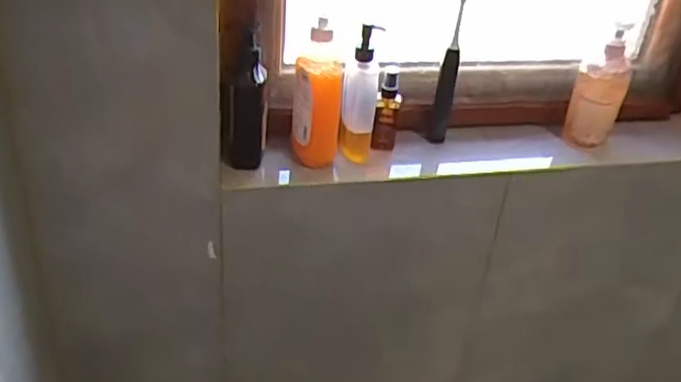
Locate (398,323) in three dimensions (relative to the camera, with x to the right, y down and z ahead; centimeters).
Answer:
(11.5, 26.1, 130.7)

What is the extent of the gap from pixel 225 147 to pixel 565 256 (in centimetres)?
66.6

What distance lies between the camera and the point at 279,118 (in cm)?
103.5

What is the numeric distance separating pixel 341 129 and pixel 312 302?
1.320 feet

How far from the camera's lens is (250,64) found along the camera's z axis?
915 mm

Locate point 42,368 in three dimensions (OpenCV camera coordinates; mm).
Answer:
(-483, 288, 1072)

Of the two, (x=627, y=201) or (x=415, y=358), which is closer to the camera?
(x=627, y=201)

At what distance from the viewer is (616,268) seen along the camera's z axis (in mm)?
1237

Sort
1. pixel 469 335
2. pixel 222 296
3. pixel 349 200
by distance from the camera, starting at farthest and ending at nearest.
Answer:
pixel 469 335 → pixel 222 296 → pixel 349 200

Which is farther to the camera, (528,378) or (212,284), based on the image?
(528,378)

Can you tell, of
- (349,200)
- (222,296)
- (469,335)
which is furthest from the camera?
(469,335)

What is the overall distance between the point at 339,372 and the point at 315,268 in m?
0.281

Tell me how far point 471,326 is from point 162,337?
59.4cm

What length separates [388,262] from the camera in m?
1.202

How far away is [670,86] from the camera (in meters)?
1.204

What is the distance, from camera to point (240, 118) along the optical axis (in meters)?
0.906

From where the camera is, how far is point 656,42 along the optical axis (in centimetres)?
115.6

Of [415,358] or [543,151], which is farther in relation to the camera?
[415,358]

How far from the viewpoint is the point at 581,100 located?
1099 mm

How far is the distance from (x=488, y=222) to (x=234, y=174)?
457 millimetres

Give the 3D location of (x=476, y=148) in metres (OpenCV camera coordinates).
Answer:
(0.234, -0.073, 1.142)

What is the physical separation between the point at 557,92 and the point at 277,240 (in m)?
0.561

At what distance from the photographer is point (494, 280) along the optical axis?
1.250m
